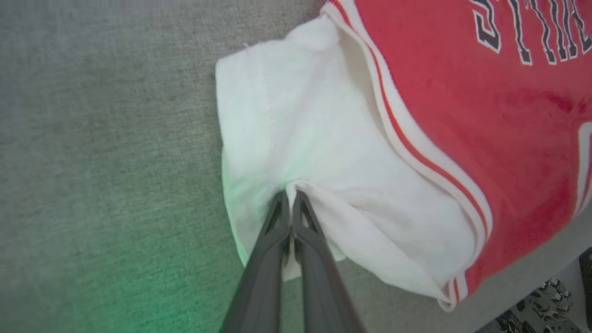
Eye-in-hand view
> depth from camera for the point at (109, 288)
75 mm
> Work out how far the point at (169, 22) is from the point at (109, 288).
97 mm
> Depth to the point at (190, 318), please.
81 mm
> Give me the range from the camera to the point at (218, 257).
83 mm
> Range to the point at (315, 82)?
94 mm
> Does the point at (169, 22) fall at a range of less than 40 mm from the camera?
No
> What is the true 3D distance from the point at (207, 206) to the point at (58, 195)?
49 mm
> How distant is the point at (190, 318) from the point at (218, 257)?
24 mm
